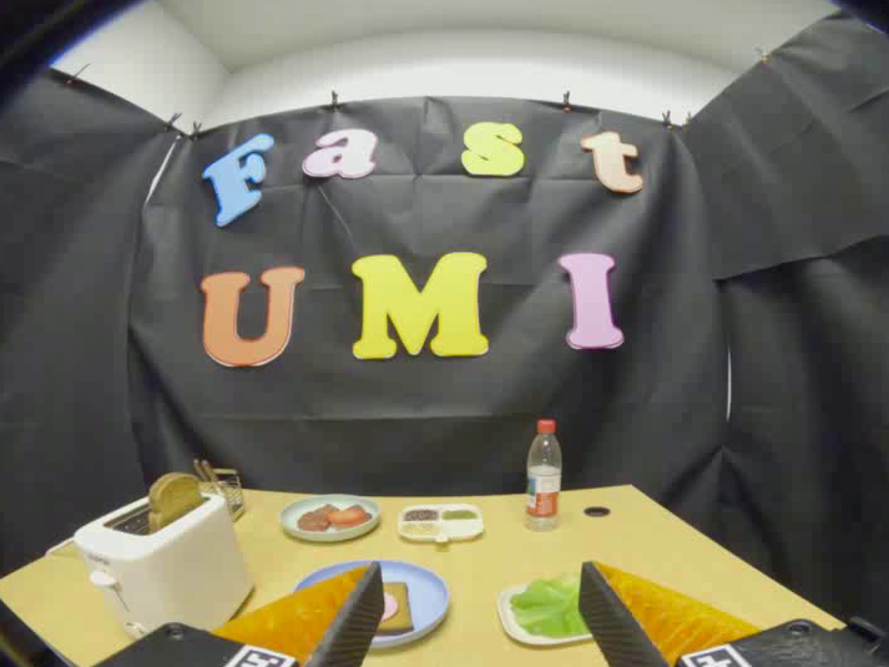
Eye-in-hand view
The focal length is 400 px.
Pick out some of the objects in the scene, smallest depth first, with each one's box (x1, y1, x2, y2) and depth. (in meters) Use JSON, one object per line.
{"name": "bread slice", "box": [147, 473, 203, 532], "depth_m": 0.326}
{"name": "green lettuce", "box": [510, 572, 589, 638], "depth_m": 0.429}
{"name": "blue plate", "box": [296, 561, 450, 650], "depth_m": 0.460}
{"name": "plastic bottle", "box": [525, 419, 562, 531], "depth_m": 0.696}
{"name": "orange letter U", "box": [201, 267, 304, 367], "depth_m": 0.928}
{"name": "yellow letter M", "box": [350, 252, 489, 360], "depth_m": 1.045}

